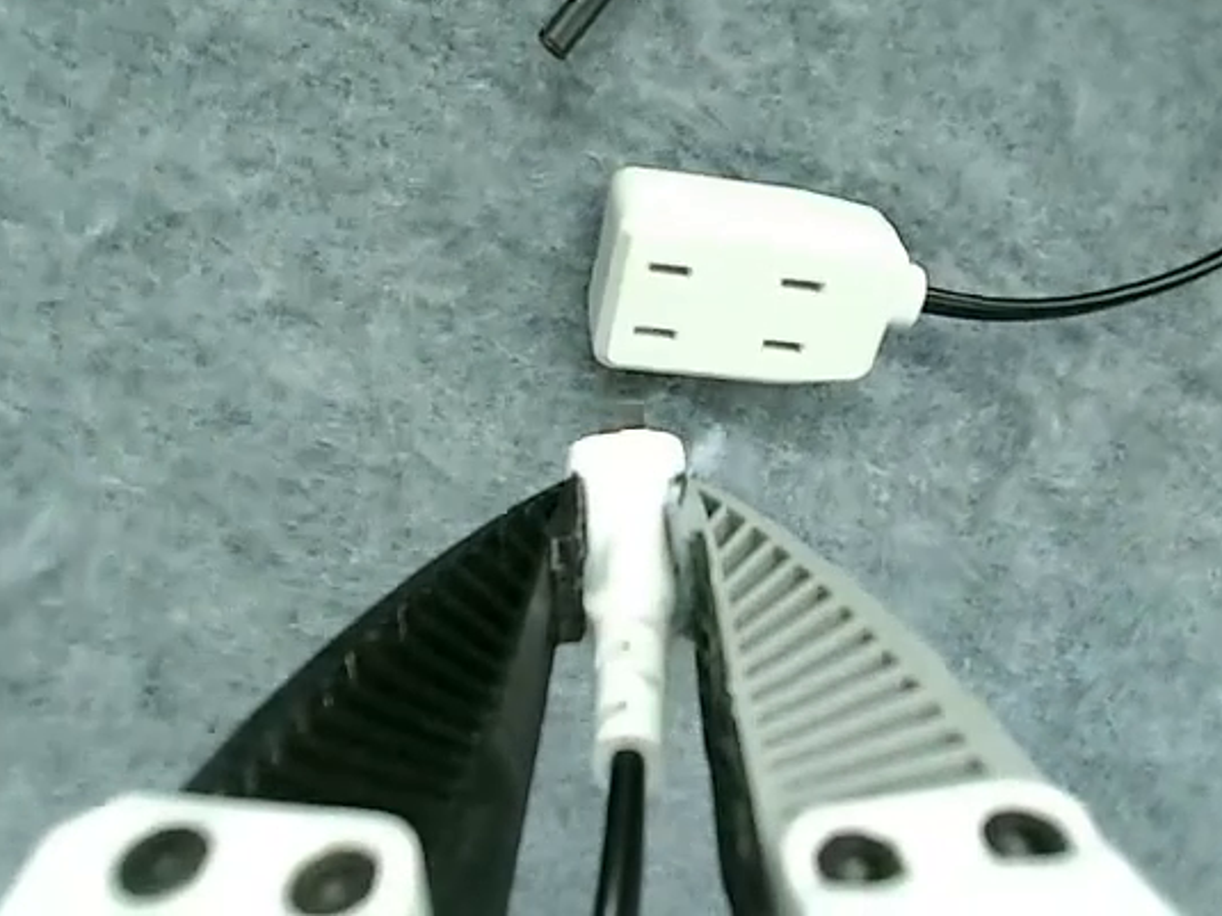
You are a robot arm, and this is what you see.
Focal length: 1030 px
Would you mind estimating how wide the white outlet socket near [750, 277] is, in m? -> 0.033
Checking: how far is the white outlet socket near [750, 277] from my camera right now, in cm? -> 16.6
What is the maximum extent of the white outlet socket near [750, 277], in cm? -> 5.7
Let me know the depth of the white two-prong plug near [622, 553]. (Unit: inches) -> 5.1
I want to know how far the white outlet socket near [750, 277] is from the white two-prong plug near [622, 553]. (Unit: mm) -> 57
